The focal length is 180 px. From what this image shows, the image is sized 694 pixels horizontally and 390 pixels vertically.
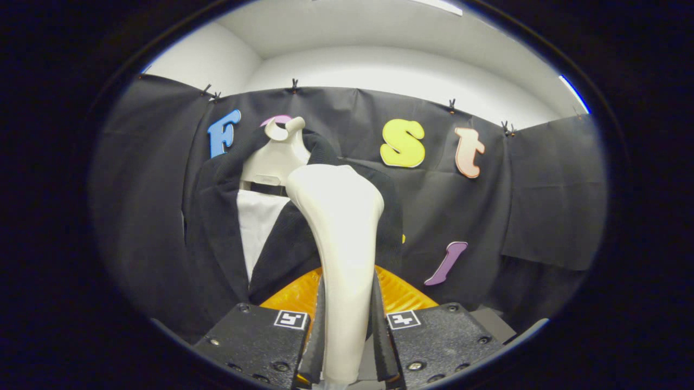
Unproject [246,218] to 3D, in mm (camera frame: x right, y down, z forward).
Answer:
(-148, 26, 221)

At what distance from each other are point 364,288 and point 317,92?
2.965ft

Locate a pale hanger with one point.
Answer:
(276, 154)

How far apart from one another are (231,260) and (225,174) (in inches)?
6.05

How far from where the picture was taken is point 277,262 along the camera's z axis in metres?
0.197

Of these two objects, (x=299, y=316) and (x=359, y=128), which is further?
(x=359, y=128)

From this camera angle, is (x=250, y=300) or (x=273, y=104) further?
(x=273, y=104)

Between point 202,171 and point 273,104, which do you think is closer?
point 202,171

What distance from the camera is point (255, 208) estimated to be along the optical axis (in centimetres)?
22.1

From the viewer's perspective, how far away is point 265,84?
0.716 meters

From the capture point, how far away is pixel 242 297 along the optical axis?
192mm

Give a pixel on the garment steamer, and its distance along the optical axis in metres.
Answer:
(339,228), 0.123 metres

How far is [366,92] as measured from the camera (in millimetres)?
672

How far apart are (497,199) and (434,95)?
671 mm

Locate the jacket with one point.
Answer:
[217, 228]

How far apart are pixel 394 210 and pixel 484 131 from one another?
0.846 meters

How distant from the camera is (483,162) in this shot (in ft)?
2.098

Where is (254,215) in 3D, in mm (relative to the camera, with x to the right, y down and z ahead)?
(-135, 22, 220)

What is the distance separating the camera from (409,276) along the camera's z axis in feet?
2.189

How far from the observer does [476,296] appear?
65.1cm
